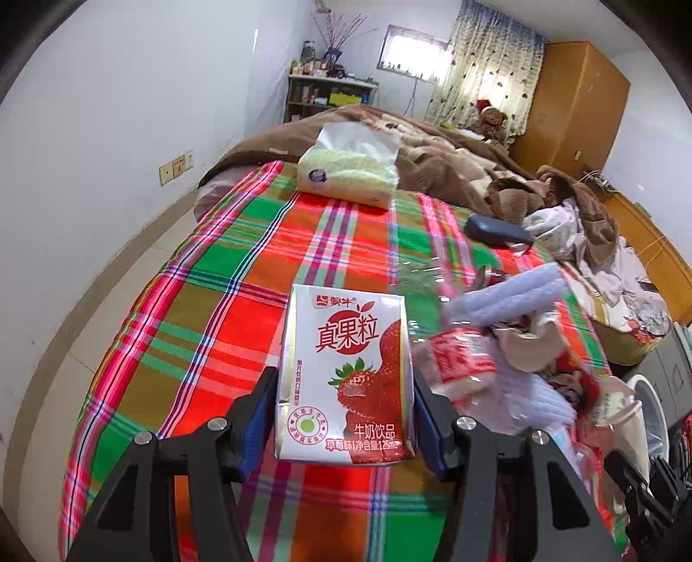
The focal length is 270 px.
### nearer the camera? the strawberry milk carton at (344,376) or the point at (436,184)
The strawberry milk carton at (344,376), I think.

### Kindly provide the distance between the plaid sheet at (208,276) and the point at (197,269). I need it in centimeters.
Just about 1.5 centimeters.

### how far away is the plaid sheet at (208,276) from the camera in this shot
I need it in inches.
Its depth is about 8.2 inches.

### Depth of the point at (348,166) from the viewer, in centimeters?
It's about 32.4 centimeters away.

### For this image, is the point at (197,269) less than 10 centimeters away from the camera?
no

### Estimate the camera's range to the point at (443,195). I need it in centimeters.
It's roughly 50.9 centimeters from the lens.

